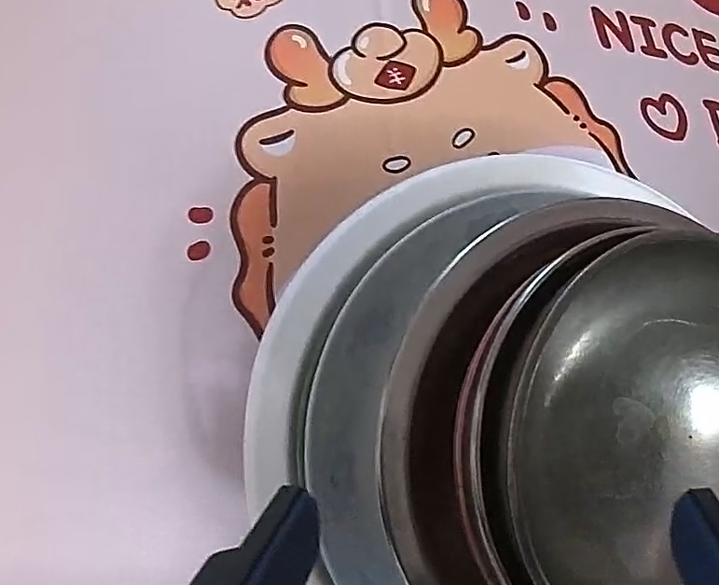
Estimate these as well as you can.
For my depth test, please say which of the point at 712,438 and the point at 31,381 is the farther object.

the point at 31,381

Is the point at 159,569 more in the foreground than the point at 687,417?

no

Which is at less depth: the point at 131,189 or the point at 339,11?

the point at 131,189

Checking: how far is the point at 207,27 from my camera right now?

approximately 10 in

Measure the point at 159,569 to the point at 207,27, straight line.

approximately 9 in

